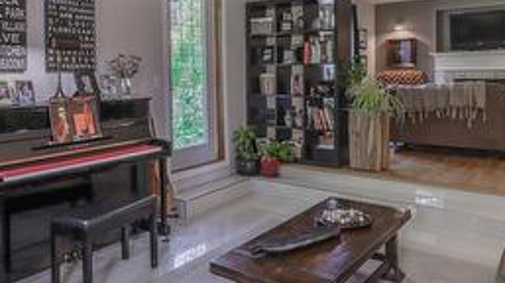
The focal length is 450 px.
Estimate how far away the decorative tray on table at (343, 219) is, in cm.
253.3
